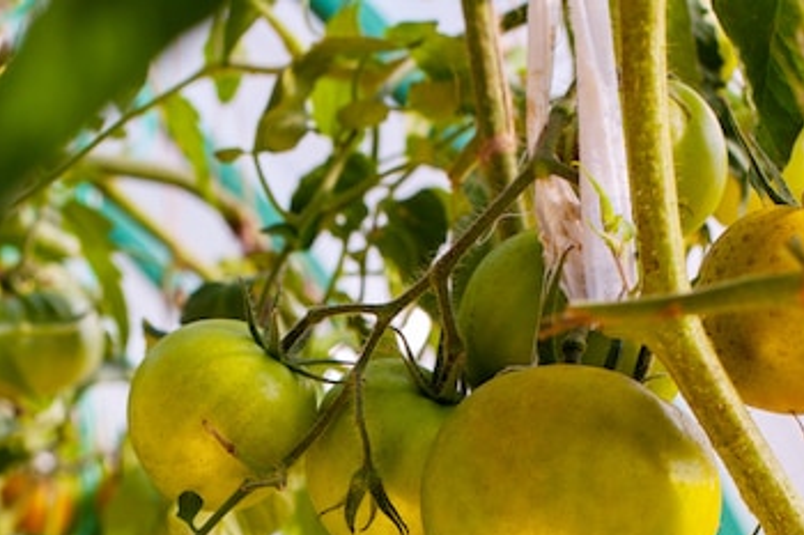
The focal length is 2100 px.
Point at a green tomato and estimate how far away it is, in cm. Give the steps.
Position in the image: (697, 157)
Opposite edges: (687, 86), (699, 226)
Size in pixels = sqrt((699 - 687)^2 + (226 - 86)^2) = 141 px
Real size ≈ 4.0 cm
Distance = focal length * real size / size in pixels = 2100 * 4.0 / 141 = 59.6 cm
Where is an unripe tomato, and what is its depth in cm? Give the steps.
Position in the image: (568, 504)
Opposite edges: (421, 497), (717, 510)
Size in pixels = sqrt((717 - 421)^2 + (510 - 497)^2) = 296 px
Real size ≈ 7.2 cm
Distance = focal length * real size / size in pixels = 2100 * 7.2 / 296 = 51.1 cm
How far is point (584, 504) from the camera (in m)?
0.502
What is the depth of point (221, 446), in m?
0.597
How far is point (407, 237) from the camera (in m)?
0.787
